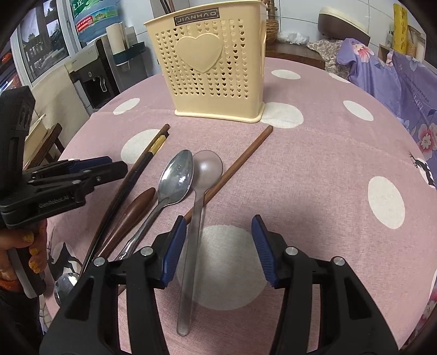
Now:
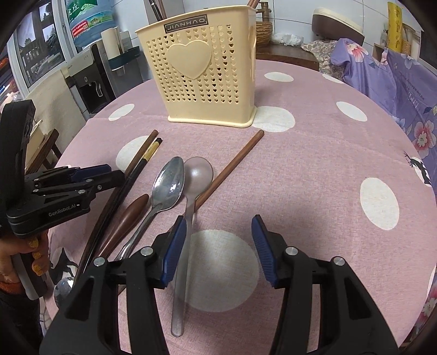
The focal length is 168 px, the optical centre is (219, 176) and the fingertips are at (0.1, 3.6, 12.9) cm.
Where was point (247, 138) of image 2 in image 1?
[256, 134]
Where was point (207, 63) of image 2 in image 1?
[217, 56]
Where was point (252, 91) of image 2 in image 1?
[261, 87]
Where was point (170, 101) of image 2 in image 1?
[177, 95]
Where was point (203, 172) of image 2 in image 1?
[212, 166]
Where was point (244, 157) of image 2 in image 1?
[253, 152]
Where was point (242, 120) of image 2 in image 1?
[251, 115]
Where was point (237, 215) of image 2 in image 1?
[247, 210]
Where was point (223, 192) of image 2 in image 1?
[233, 186]
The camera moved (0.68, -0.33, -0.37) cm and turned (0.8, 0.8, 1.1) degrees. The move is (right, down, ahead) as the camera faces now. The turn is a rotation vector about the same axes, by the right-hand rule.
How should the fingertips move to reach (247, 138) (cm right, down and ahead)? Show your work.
Match in image 1: (256, 134)
Lens distortion: small
Without the rotation = (256, 134) rotated by (-0.8, -0.8, -1.1) degrees = (253, 136)
Parallax in x = 253 - 247 = 6 px, too small to triangulate
Depth ~ 20.0 cm
Right of the camera = (x - centre x) * depth / focal length = (247 - 219) * 20.0 / 168 = 3.3 cm
Down from the camera = (y - centre y) * depth / focal length = (138 - 176) * 20.0 / 168 = -4.5 cm
Offset = (right, down, depth) - fingertips = (3.3, -4.5, 20.0) - (0.1, 3.6, 12.9) = (3.2, -8.1, 7.1) cm
Between the fingers? no
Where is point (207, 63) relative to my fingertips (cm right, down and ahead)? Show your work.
Match in image 1: (217, 56)
Lens distortion: too large to triangulate
Depth ~ 15.4 cm
Right of the camera ~ -1.3 cm
Down from the camera ~ -12.4 cm
Offset = (right, down, depth) - fingertips = (-1.3, -12.4, 15.4) - (0.1, 3.6, 12.9) = (-1.4, -16.0, 2.5) cm
Between the fingers? no
